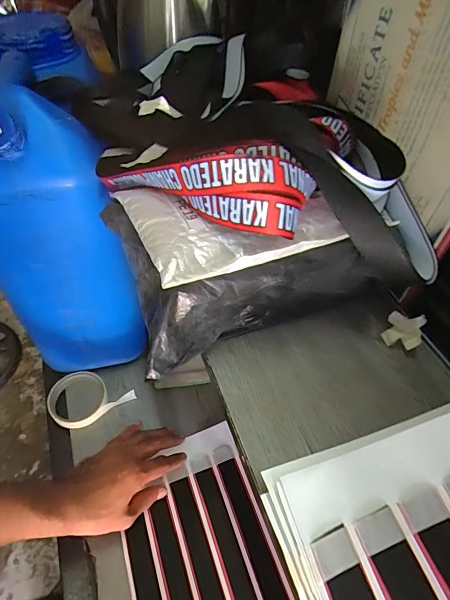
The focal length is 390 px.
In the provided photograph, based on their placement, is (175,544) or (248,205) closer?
(248,205)

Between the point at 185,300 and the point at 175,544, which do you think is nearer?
the point at 185,300

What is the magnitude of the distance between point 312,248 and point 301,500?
178 mm

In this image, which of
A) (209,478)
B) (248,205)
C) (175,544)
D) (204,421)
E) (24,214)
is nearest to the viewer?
(248,205)

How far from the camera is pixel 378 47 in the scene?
34.9 cm

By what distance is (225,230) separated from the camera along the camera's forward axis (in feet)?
0.933

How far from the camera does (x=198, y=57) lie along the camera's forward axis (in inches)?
17.17

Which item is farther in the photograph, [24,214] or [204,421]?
[204,421]

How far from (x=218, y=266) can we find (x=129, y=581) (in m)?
0.419

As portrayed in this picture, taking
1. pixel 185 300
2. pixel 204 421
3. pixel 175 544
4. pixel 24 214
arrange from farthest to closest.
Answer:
pixel 204 421
pixel 175 544
pixel 24 214
pixel 185 300

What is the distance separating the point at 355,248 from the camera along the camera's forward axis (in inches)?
12.68

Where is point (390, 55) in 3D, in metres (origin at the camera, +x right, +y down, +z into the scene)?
(0.145, -0.214, 0.340)

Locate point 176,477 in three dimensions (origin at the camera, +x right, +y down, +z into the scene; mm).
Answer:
(-68, 250, 545)

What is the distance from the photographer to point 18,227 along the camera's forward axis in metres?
0.411

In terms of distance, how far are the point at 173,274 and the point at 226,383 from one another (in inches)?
4.44

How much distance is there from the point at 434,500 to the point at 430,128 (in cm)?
28.4

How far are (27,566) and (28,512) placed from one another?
3.251 feet

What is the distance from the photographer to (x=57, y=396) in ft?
2.056

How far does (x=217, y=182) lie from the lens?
0.257 metres

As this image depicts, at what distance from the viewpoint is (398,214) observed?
0.341 m

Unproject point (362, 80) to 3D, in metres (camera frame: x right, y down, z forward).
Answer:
(0.134, -0.212, 0.375)

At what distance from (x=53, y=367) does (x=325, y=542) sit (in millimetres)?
516

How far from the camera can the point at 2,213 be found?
39.6 cm
